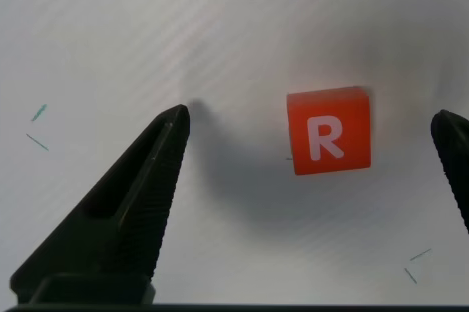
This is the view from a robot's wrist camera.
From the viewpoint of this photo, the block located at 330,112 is 114mm away.
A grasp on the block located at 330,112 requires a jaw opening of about 29mm.
